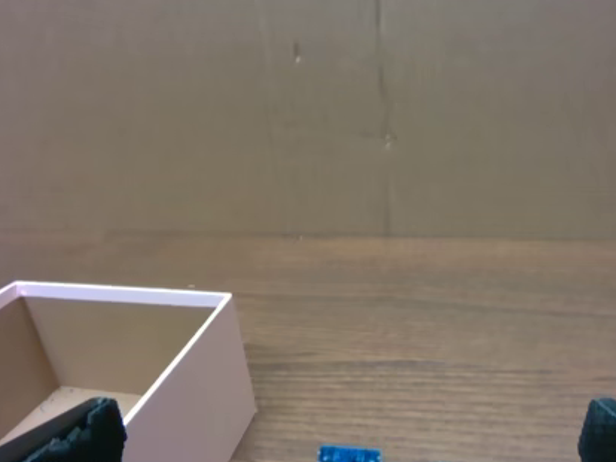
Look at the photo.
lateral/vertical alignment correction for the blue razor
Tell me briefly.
That's 0.1 inches to the right and 7.1 inches down.
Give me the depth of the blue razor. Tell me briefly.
It's 12.2 inches away.
